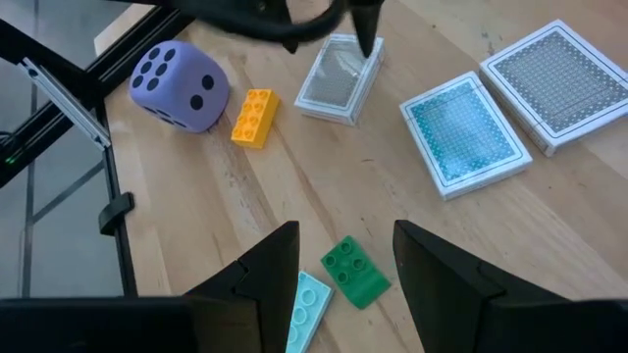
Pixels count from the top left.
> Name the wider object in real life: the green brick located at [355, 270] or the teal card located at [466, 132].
the teal card
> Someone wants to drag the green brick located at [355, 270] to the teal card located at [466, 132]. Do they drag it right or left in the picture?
right
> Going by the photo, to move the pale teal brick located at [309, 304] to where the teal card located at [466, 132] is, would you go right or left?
right
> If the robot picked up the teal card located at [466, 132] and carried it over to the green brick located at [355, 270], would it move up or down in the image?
down
